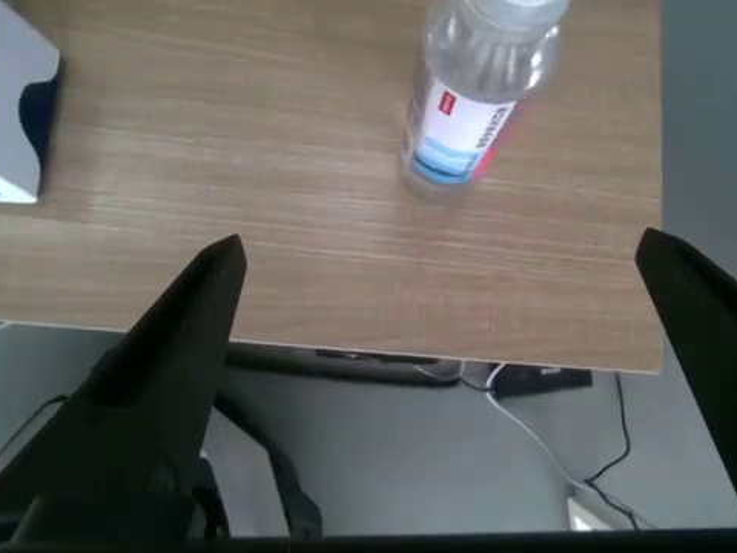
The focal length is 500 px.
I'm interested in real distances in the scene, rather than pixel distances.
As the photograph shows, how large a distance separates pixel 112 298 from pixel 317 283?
13.1 cm

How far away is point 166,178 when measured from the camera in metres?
0.347

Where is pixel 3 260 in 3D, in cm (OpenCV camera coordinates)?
(-23.3, -1.0, 33.4)

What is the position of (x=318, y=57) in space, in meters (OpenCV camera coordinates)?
(-0.035, -0.159, 0.364)

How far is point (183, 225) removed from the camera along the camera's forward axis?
343mm

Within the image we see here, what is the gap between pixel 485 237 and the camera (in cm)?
35.1

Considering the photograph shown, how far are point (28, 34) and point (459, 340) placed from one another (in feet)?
1.115

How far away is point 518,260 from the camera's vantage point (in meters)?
0.349

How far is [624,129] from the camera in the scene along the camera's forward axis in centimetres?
36.8

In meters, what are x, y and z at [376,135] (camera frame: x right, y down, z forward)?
(0.007, -0.101, 0.359)

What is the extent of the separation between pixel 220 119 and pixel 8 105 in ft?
0.399

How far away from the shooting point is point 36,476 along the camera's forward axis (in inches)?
2.68

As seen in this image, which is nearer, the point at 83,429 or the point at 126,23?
the point at 83,429

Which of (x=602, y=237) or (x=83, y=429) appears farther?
(x=602, y=237)

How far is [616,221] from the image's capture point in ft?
1.169

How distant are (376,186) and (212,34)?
0.161m

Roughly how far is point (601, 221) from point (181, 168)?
0.299 m

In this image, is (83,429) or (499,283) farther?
(499,283)

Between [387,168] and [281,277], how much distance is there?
107 millimetres

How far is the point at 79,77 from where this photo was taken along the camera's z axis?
0.356 metres

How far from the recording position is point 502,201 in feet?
1.167
